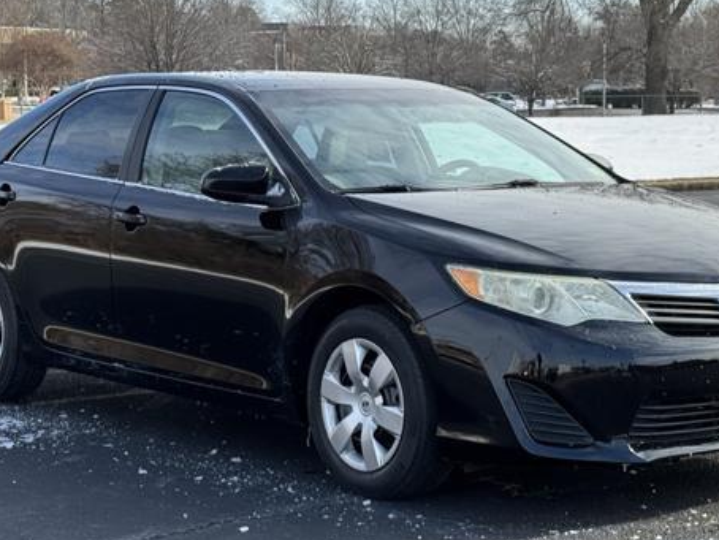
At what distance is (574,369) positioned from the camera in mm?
4492

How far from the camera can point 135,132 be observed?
6.19 m

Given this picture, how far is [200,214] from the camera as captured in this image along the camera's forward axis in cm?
561

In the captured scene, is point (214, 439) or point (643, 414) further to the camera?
point (214, 439)

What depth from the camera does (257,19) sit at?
73.1 meters

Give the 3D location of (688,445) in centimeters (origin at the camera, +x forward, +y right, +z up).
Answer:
(463, 111, -59)

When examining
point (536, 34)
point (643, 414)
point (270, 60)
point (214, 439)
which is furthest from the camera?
point (270, 60)

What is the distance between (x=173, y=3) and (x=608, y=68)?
2594 cm

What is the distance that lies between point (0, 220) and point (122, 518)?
7.73 ft

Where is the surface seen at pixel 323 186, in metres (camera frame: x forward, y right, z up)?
(5.32, -0.14, 0.32)

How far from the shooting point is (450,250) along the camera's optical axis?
476cm

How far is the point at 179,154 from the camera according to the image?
5966 mm

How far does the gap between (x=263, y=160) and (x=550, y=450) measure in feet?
5.80

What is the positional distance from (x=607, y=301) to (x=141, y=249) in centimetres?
218

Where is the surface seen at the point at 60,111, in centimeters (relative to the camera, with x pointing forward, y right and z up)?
(675, -146, 77)

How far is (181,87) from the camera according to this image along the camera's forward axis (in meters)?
6.12

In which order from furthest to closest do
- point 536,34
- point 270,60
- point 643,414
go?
point 270,60 → point 536,34 → point 643,414

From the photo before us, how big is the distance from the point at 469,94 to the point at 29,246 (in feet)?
7.49

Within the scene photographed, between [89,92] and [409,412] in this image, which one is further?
[89,92]

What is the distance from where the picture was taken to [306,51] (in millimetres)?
70217

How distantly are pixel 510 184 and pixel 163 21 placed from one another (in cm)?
4584

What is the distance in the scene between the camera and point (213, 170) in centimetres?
543

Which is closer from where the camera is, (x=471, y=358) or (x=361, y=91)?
(x=471, y=358)
